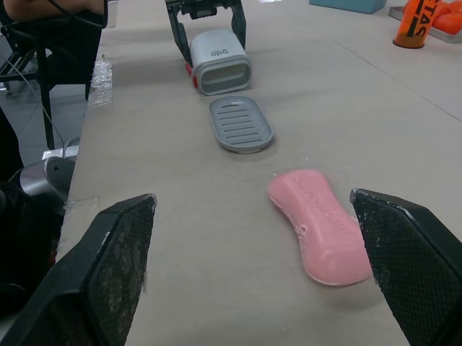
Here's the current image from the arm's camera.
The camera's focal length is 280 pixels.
1. check: width of the pink soap bar < 20 mm?
[A] No
[B] Yes
A
2. length the pink soap bar please
[A] 43 mm
[B] 86 mm
[C] 22 mm
[D] 11 mm
B
3. Estimate how far the pink soap bar at pixel 336,261 lies from the grey inner tray at pixel 242,130 in the physical scene.
[A] 162 mm
[B] 81 mm
[C] 321 mm
A
